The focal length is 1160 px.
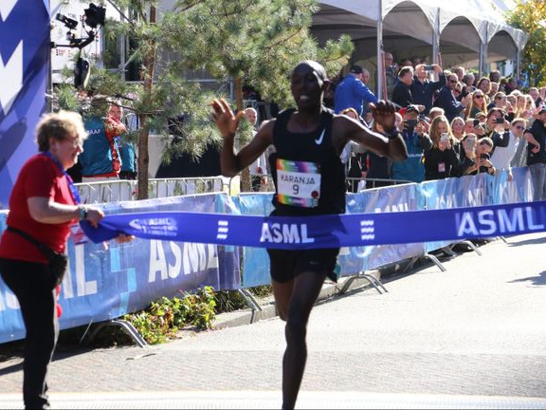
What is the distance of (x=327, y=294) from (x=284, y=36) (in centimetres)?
363

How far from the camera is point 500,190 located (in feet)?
64.0

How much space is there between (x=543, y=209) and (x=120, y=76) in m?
7.92

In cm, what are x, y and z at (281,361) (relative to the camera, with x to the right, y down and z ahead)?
(6, 120, 889)

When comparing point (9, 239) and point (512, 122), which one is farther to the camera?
point (512, 122)

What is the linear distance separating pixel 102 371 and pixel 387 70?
1546 centimetres

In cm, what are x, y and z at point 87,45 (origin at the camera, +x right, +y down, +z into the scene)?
(-218, -188, 1367)

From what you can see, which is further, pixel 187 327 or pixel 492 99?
pixel 492 99

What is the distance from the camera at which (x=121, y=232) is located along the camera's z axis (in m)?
7.05

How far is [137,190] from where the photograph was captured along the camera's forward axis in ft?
47.9

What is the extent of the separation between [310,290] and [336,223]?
19.1 inches

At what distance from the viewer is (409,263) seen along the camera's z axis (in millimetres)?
16075

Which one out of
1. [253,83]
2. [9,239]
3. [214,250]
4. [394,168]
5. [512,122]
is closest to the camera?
[9,239]

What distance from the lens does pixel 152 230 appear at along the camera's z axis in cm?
720

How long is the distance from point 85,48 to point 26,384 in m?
8.20

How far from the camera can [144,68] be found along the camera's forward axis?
1411cm

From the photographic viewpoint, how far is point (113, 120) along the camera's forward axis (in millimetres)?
14159

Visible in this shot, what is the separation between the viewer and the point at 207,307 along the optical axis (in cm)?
1109

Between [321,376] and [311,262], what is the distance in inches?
76.4

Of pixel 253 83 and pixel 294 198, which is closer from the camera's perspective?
pixel 294 198

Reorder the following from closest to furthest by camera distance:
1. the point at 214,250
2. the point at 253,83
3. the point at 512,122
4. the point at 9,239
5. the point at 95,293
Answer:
the point at 9,239, the point at 95,293, the point at 214,250, the point at 253,83, the point at 512,122

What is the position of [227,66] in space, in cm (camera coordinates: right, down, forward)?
(-56, -171, 1438)

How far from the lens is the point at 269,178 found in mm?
18870
